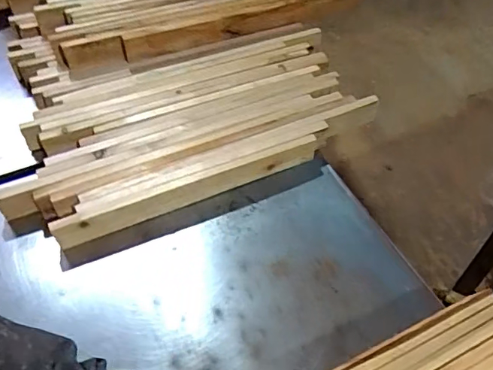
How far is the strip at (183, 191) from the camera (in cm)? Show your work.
Edge pixels: (52, 233), (314, 135)
Actual size ≈ 41.1 cm
Apparent size = sqrt((314 - 52)^2 + (233 - 135)^2) = 280 px
Focal length ≈ 470 px
Distance from the camera = focal length * actual size / apparent size = 470 * 41.1 / 280 = 69.0 cm
